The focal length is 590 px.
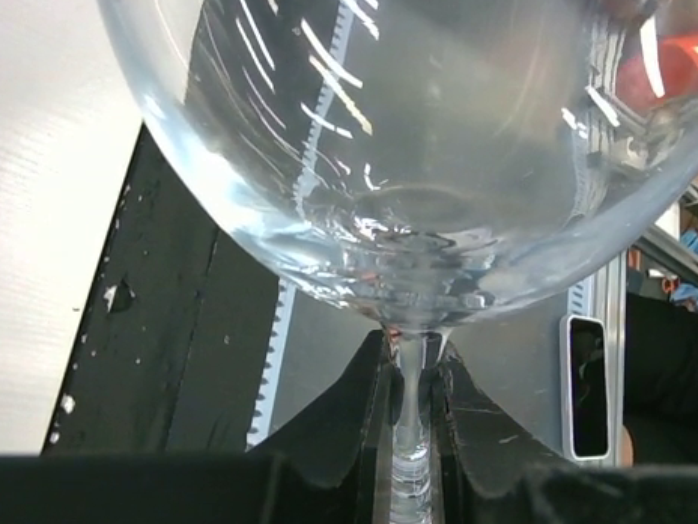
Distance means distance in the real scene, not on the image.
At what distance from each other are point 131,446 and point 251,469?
342 millimetres

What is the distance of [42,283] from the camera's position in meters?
0.339

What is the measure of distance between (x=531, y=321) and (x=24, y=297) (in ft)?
1.463

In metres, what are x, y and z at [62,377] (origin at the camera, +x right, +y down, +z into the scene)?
(-0.157, 0.064, 0.337)

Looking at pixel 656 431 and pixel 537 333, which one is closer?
pixel 537 333

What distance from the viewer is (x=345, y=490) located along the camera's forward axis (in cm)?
6.2

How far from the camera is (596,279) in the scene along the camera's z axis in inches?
26.65

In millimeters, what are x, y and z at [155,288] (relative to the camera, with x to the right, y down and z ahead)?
(-117, 16, 372)

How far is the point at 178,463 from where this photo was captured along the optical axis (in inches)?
1.40

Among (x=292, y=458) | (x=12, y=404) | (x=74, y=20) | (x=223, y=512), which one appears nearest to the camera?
(x=223, y=512)

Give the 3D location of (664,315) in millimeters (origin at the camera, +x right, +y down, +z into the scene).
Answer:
(488, 82, 863)

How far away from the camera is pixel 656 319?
2.792 ft

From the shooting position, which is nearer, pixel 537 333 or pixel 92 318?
pixel 92 318

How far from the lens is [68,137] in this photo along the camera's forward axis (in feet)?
1.181

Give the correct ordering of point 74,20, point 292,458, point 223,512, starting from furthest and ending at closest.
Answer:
1. point 74,20
2. point 292,458
3. point 223,512

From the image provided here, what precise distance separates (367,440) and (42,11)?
14.71 inches

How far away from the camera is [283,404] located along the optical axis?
40.9 cm

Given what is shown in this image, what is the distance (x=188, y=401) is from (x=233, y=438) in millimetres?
39

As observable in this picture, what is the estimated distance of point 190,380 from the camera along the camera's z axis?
373 mm

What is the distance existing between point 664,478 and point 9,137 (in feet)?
1.247

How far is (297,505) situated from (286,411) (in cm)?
38.0

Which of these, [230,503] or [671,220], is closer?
[230,503]

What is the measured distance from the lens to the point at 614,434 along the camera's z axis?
64.2 centimetres
